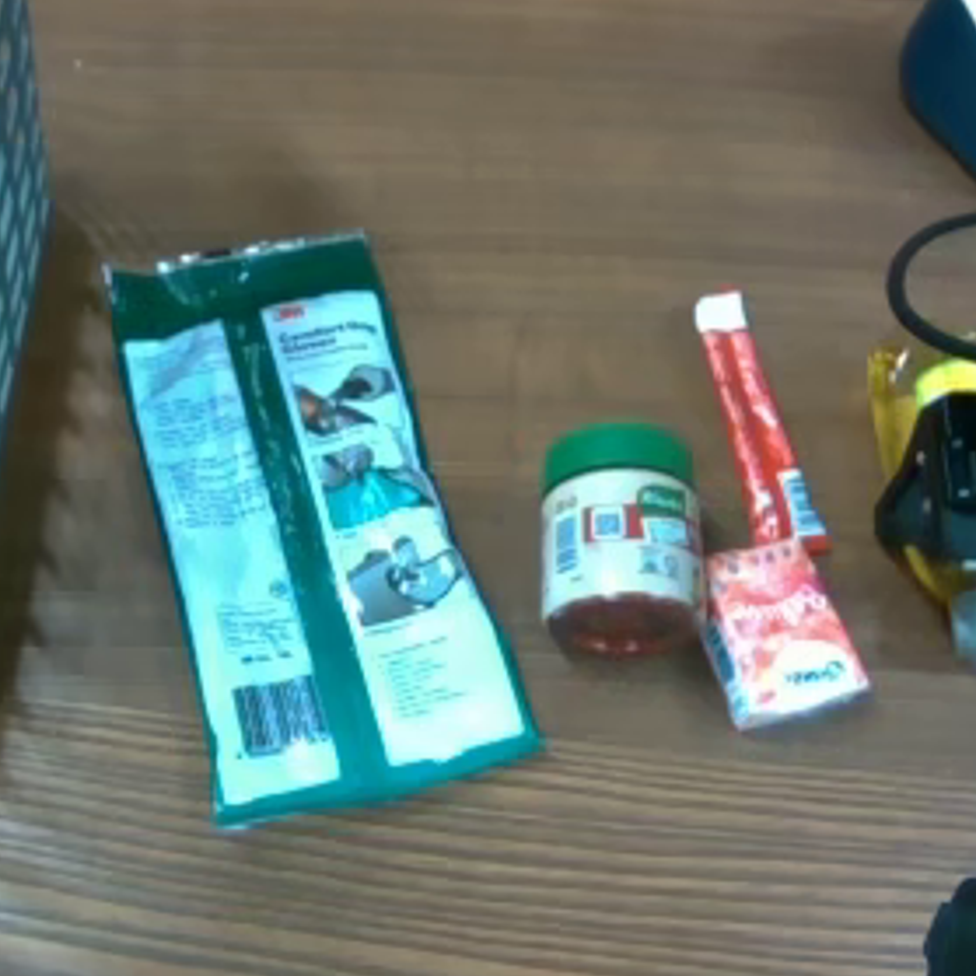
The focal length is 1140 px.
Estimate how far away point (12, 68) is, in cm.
42.4
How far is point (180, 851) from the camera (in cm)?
46.4
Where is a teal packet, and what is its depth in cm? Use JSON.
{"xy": [348, 648], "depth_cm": 48.8}
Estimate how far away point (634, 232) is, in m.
0.619
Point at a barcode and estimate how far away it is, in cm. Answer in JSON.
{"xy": [278, 708], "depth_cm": 47.5}
